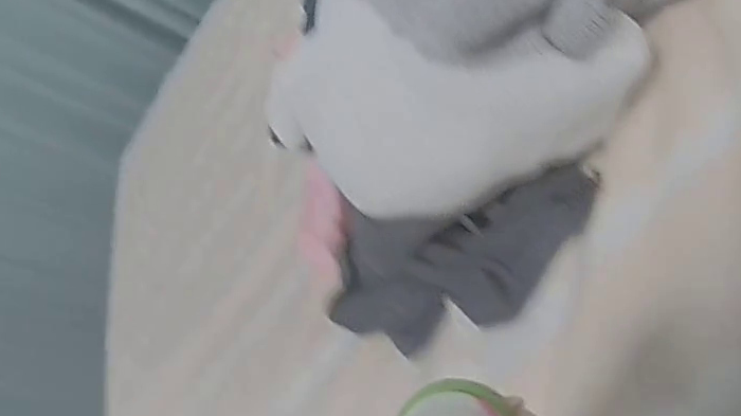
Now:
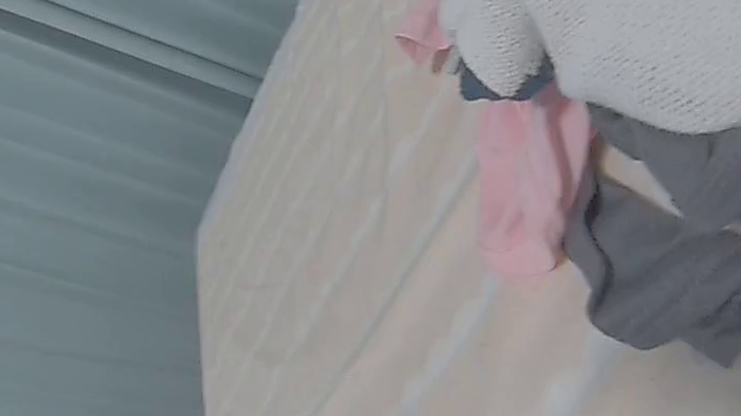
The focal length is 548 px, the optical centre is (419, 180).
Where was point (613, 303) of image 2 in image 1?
[349, 303]
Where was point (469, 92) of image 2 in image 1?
[275, 139]
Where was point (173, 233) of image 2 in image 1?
[104, 154]
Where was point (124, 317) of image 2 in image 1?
[51, 227]
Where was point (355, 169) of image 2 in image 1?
[246, 143]
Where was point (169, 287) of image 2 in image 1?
[96, 204]
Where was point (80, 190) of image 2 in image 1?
[22, 104]
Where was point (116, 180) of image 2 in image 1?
[57, 99]
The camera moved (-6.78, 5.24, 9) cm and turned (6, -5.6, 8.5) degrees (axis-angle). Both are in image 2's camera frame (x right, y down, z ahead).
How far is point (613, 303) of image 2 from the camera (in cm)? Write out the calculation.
Same point in image 1: (349, 303)
Lens distortion: too large to triangulate
Depth by eye ~ 18.4 cm
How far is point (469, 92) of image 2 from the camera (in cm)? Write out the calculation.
Same point in image 1: (275, 139)
Lens distortion: small
With the camera's turn undone = (275, 139) rotated by (-6, 5.6, -8.5) degrees = (331, 214)
Disparity in x = 331 - 469 = -138 px
Pixels from centre = 331 - 419 = -88 px
Depth = (focal length * move right - pixels from centre * move ahead) / disparity = (548 * (-6.78) - (-88) * 9) / (-138) = (-3715.44 - (-792)) / (-138) = -2923.44 / (-138) = 21.2 cm
